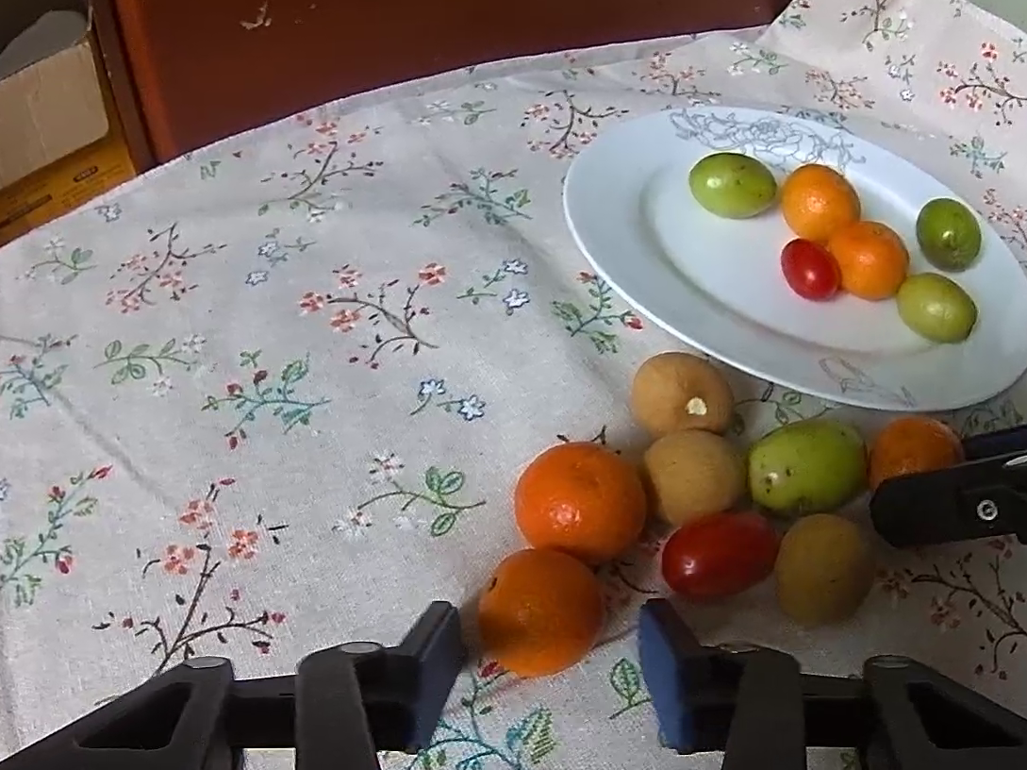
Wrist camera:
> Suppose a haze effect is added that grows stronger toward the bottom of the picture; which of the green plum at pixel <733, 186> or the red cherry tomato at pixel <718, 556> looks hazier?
the red cherry tomato
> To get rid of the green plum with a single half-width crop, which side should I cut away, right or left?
right
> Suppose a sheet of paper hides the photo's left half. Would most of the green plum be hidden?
no
